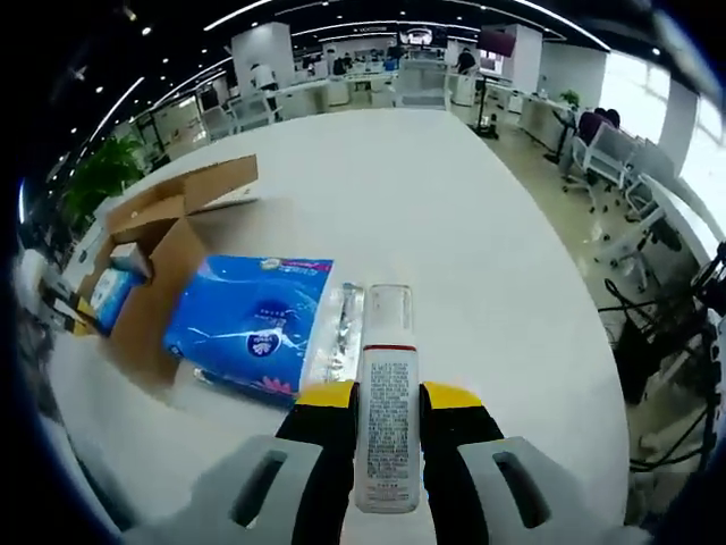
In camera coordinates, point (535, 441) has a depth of 126 mm.
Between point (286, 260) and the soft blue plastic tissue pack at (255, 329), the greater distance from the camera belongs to point (286, 260).
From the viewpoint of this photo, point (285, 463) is 48 mm away.
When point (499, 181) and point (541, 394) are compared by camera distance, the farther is point (499, 181).
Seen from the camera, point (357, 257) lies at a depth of 254 mm.
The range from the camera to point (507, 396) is 155 mm.
